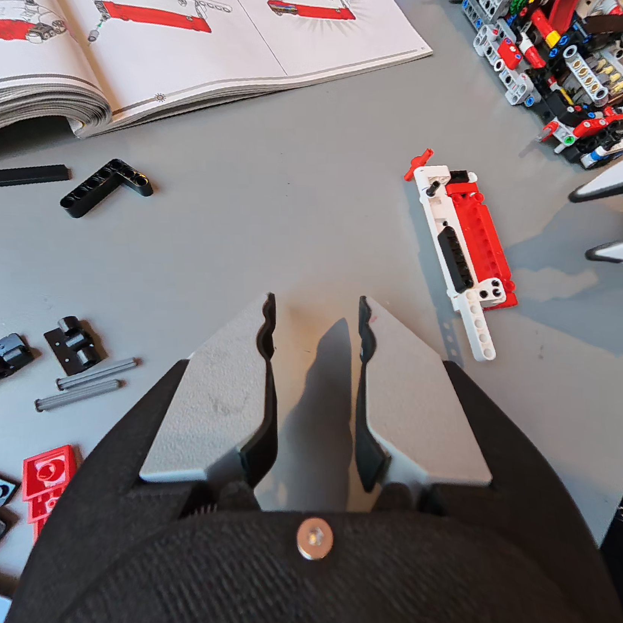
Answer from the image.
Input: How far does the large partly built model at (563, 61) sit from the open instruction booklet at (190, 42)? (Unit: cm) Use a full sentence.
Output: The distance from the open instruction booklet at (190, 42) to the large partly built model at (563, 61) is 27.8 cm.
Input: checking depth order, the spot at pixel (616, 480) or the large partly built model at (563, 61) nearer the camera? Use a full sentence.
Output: Of the large partly built model at (563, 61) and the spot at pixel (616, 480), the one nearer the lens is the spot at pixel (616, 480).
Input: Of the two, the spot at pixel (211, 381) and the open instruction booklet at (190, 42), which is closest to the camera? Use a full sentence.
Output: Between the open instruction booklet at (190, 42) and the spot at pixel (211, 381), the nearer to the camera turns out to be the spot at pixel (211, 381).
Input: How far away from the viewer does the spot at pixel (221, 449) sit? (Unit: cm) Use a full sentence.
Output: The spot at pixel (221, 449) sits 6.7 cm from the camera.
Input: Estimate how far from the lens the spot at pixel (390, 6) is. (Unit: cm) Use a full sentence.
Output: Along the camera's viewing axis, the spot at pixel (390, 6) is 26.9 cm out.
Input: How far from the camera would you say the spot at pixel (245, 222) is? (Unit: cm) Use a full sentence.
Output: The distance from the camera to the spot at pixel (245, 222) comes out to 18.1 cm.
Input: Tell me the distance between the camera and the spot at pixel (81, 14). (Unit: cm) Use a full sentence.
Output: From where the picture was taken, the spot at pixel (81, 14) is about 19.5 cm away.
